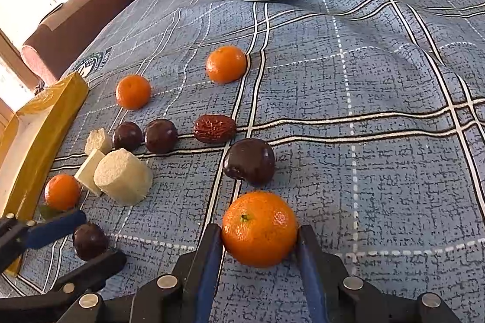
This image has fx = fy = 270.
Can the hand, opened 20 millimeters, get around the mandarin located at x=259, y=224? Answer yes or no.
No.
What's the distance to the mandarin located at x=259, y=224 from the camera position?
Roughly 4.2 inches.
